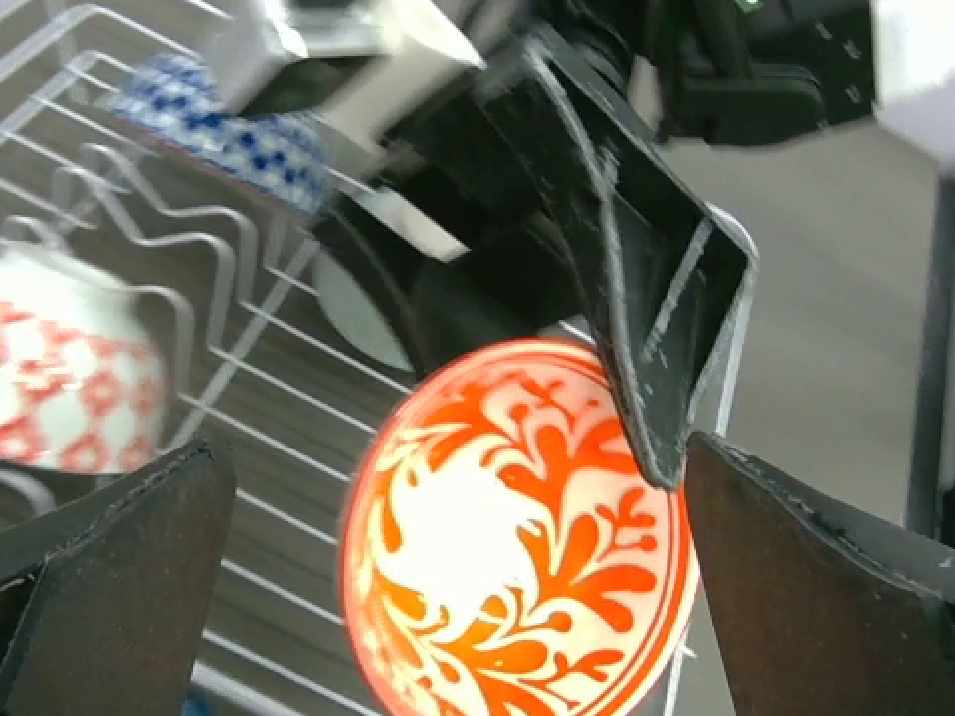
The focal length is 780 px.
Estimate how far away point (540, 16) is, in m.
0.272
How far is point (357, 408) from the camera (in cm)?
40.5
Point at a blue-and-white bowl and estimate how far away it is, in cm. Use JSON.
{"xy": [273, 154], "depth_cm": 35.4}
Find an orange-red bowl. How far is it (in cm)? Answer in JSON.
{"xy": [522, 581], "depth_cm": 24.0}
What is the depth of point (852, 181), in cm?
66.6
